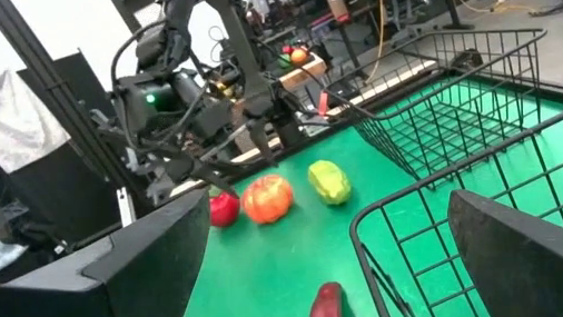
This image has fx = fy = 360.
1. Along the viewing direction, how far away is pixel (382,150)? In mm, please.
588
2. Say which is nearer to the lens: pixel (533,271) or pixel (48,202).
pixel (533,271)
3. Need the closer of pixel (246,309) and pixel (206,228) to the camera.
pixel (206,228)
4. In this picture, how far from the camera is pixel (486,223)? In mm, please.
86
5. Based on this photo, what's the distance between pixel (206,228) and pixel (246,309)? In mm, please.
351
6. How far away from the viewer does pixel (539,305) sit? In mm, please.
70
